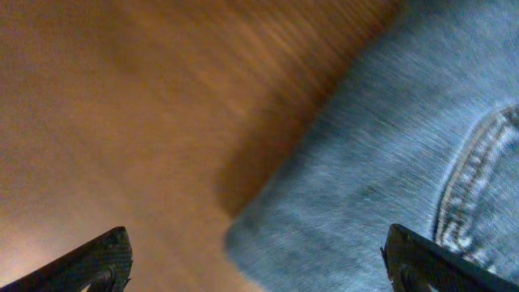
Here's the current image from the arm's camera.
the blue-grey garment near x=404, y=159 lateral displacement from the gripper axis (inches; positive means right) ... 3
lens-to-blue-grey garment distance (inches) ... 5
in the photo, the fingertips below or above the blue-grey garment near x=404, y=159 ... below
